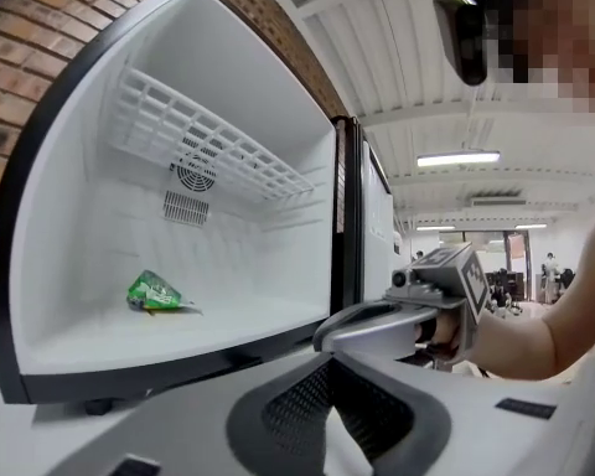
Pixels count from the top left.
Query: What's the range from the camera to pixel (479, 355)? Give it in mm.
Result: 138 mm
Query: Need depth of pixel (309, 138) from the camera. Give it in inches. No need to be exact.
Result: 17 in
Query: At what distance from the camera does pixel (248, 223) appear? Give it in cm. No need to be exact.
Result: 46 cm
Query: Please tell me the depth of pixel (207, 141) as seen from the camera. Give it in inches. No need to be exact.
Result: 10 in
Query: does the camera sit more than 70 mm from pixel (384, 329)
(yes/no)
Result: Yes
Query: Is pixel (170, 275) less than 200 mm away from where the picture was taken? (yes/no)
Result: No
